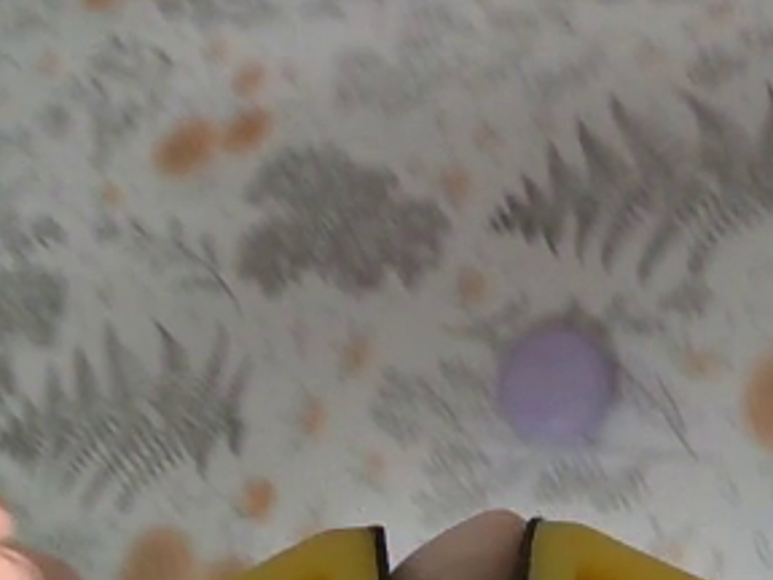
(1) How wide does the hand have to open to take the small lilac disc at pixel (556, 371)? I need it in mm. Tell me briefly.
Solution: roughly 47 mm
